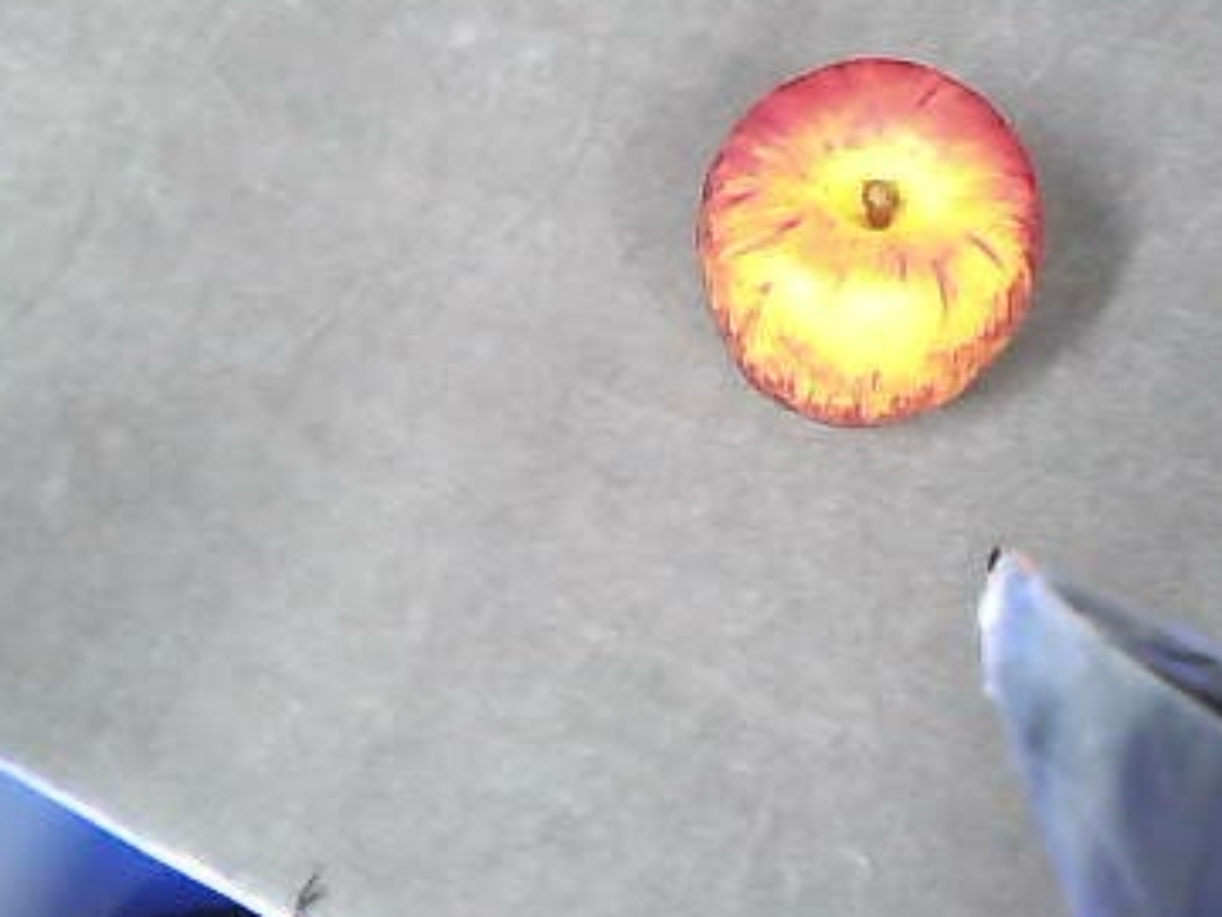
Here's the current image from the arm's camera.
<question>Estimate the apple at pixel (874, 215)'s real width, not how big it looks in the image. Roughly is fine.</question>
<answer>0.07 metres</answer>
